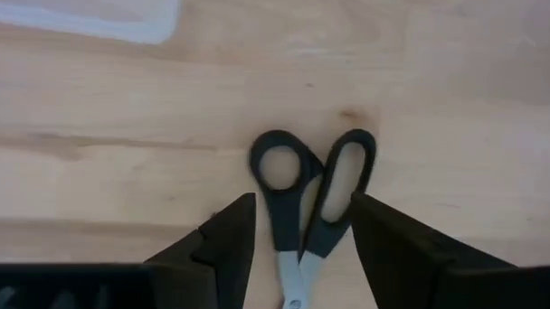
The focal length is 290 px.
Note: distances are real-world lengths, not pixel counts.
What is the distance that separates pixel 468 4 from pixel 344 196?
14.9 cm

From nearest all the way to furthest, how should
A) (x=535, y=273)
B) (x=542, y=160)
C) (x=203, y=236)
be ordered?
(x=535, y=273) < (x=203, y=236) < (x=542, y=160)

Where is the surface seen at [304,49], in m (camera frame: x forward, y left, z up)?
(0.172, -0.017, 0.062)

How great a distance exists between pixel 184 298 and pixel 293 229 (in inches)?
5.04

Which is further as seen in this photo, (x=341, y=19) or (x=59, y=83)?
(x=341, y=19)

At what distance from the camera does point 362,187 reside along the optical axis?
17.5 centimetres

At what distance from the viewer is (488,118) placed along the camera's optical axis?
0.638 ft

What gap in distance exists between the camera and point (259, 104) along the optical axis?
0.170 meters

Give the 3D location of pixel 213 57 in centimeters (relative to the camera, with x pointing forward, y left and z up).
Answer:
(16.4, 3.5, 5.5)

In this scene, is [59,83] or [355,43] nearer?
[59,83]

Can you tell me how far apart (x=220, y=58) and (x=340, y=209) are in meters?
0.115

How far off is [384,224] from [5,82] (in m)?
0.189

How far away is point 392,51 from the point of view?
0.181 metres

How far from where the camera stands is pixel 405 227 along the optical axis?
0.073 m

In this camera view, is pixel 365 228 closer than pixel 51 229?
Yes

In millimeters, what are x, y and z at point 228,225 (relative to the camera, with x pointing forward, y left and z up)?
(76, 12, -19)

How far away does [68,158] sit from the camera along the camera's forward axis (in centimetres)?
15.5

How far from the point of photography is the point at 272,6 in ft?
0.550

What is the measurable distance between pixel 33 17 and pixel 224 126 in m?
0.110

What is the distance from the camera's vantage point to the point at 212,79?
0.165 m

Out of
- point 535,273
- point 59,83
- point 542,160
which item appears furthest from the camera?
point 542,160

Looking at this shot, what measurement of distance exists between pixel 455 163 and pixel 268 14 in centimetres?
15.3

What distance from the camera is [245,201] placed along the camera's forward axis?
97 millimetres
